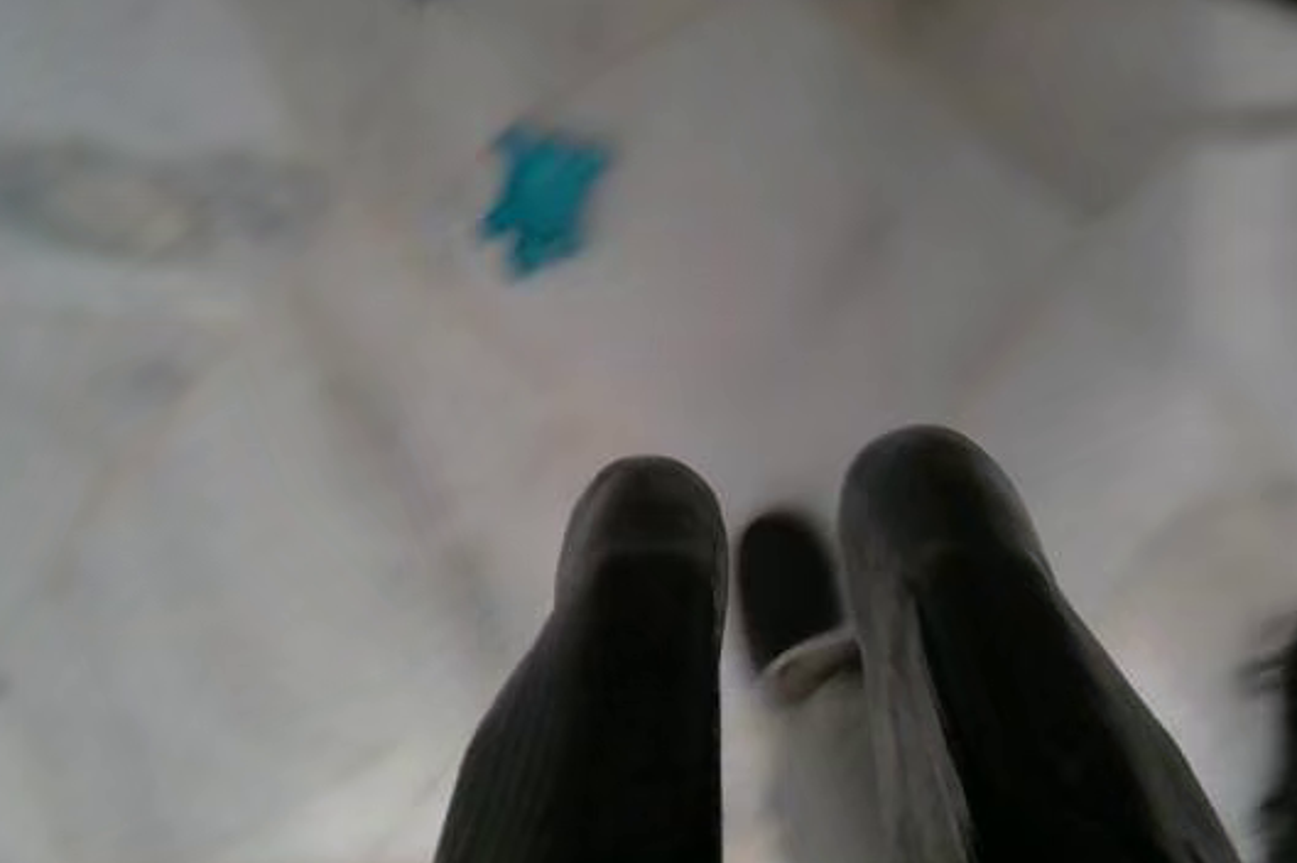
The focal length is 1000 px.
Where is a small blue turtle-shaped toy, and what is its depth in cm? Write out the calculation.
Location: (555, 170)
Endpoints: (527, 276), (557, 134)
Span in pixels = √((557 - 527)² + (276 - 134)²) = 145 px
True span ≈ 9.2 cm
Distance = focal length × true span / span in pixels = 1000 × 9.2 / 145 = 63.4 cm
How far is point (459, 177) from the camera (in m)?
0.65
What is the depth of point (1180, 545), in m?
0.60
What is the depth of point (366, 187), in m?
0.67
